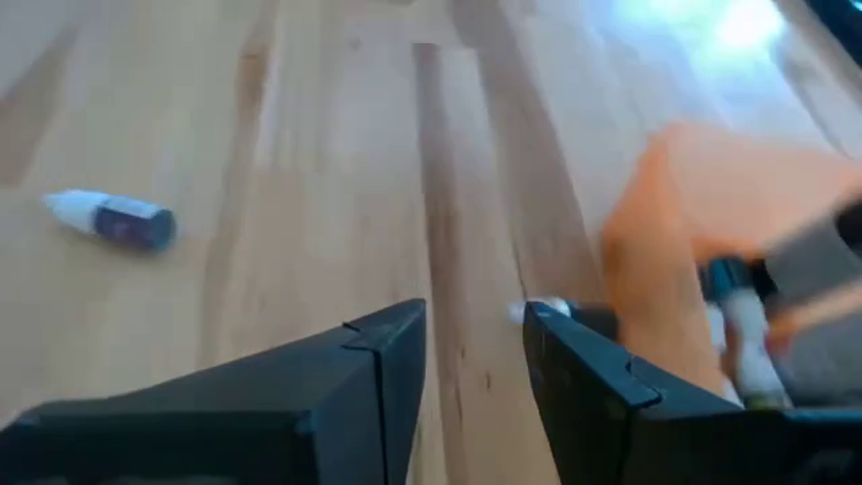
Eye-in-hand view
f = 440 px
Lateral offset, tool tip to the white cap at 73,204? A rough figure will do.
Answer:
Maybe 158 mm to the left.
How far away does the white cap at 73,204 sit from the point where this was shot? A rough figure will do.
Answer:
Approximately 174 mm.
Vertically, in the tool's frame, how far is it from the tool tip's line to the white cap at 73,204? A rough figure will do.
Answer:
Jog 10 mm up.
